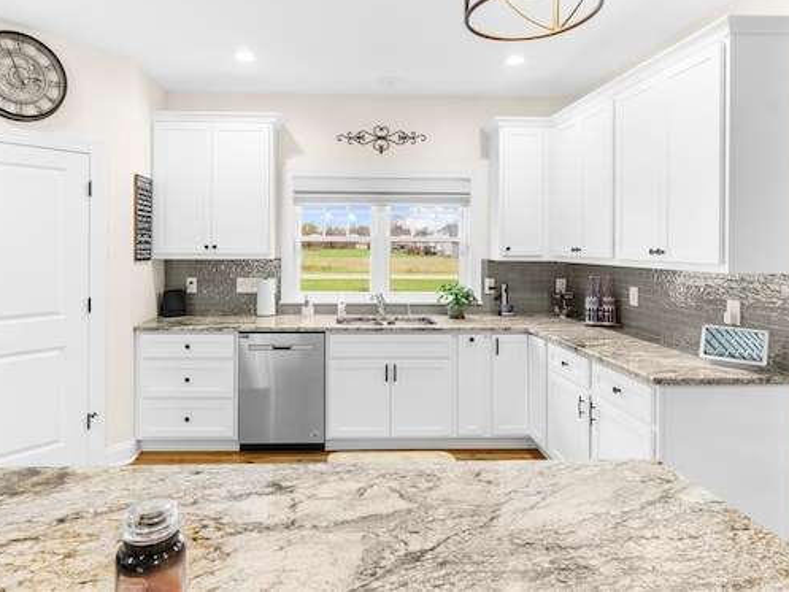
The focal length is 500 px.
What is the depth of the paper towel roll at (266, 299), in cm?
409.0
